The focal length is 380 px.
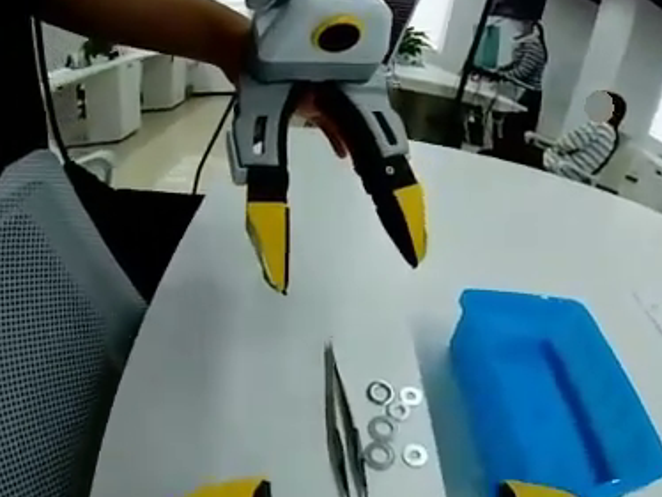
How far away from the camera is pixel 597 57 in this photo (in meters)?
2.914

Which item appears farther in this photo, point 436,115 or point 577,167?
point 436,115

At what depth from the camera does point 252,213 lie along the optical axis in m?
0.194

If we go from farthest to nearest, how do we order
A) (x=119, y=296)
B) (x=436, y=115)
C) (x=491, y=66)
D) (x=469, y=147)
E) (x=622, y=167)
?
(x=622, y=167) > (x=436, y=115) > (x=469, y=147) > (x=491, y=66) > (x=119, y=296)

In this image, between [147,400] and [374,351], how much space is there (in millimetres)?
168

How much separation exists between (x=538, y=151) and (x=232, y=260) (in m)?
2.260

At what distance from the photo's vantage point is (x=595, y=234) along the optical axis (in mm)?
532

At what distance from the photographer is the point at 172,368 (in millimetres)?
237

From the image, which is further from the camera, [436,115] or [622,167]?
[622,167]

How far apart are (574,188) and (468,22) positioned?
12.099ft

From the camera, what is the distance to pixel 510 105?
6.443 feet

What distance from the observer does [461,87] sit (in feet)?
5.904

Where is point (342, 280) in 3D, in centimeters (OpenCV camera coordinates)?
(1.0, 2.9, 33.6)

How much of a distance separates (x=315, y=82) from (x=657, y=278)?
60.3 cm

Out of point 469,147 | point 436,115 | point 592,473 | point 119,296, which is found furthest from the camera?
point 436,115

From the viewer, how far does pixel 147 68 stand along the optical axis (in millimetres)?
3313

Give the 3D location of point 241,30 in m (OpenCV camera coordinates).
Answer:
(-0.067, -0.156, 0.229)

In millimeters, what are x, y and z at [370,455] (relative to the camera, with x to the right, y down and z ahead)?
(21, 122, 197)

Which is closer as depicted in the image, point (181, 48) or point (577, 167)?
point (181, 48)

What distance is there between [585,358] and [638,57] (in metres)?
4.320

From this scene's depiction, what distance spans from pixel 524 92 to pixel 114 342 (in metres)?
2.541

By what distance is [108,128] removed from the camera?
2.801 meters

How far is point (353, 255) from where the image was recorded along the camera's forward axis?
1.220 ft
